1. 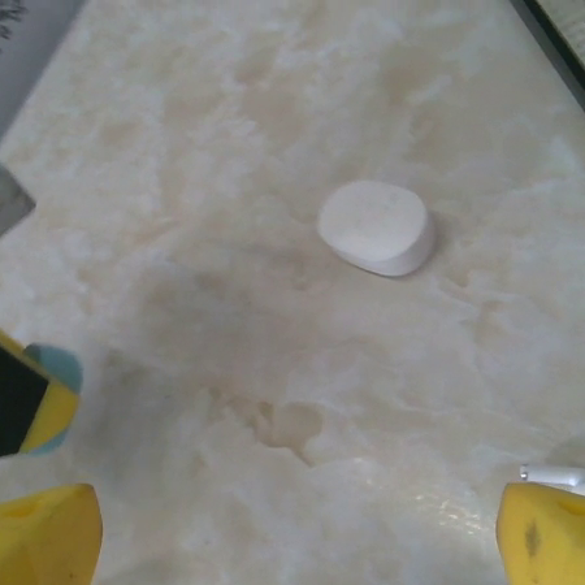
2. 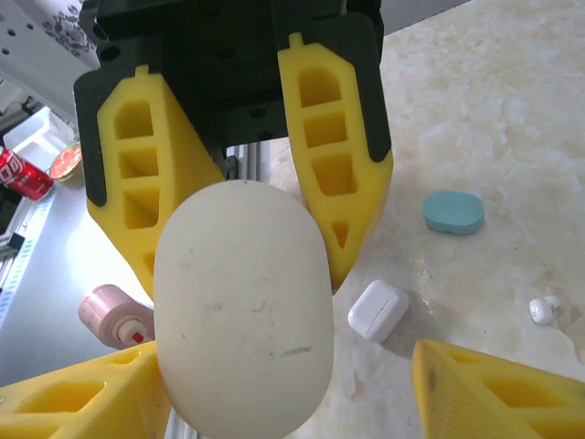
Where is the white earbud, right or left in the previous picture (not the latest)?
Right
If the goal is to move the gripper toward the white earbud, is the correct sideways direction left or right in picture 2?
Right
